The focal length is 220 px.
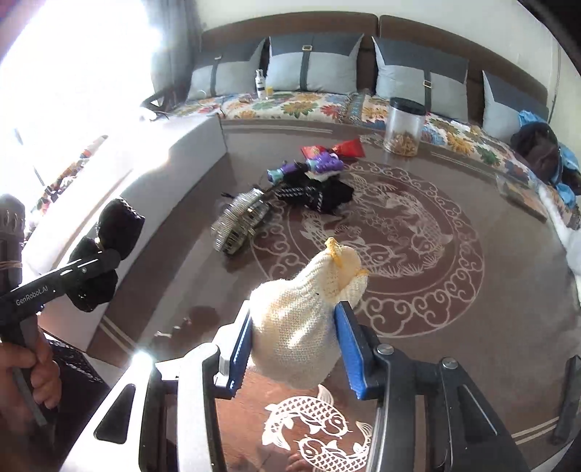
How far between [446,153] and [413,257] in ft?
1.291

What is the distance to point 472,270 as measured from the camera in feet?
0.787

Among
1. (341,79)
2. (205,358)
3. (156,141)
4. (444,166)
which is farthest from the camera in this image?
(341,79)

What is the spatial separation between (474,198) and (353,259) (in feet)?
1.285

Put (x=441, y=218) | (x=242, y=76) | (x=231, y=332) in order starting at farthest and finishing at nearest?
(x=242, y=76), (x=441, y=218), (x=231, y=332)

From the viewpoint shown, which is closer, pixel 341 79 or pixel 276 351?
pixel 276 351

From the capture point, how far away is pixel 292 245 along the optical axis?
0.285 metres

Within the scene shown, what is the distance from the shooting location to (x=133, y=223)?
159mm

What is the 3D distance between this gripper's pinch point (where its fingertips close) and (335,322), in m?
0.028

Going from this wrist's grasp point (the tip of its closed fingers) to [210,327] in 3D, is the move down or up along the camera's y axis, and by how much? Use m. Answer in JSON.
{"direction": "down", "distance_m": 0.049}

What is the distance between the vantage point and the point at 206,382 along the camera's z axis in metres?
0.060

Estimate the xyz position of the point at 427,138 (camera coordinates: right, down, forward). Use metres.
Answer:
(0.496, -0.411, 0.652)

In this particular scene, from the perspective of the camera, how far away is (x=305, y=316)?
0.106 metres

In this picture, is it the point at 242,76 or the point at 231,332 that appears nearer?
the point at 231,332

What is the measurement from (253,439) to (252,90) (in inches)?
61.31

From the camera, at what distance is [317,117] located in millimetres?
768

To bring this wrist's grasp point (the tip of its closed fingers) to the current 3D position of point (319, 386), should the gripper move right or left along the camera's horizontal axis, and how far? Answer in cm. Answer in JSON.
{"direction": "right", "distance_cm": 2.3}

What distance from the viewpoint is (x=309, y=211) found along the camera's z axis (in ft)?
1.059

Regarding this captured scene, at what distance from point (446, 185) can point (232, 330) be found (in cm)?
45.0

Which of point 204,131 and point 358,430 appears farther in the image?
point 204,131

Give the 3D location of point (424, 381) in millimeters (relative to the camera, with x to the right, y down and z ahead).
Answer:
(49, 50, 62)

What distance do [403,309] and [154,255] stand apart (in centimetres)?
34.3

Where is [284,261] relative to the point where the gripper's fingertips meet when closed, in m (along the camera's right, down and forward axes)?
(-0.013, -0.021, 0.142)

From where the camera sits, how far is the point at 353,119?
75.1cm

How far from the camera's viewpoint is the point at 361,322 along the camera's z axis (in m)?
0.218

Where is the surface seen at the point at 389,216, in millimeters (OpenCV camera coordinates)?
(141, -49, 309)

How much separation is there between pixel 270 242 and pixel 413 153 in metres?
0.387
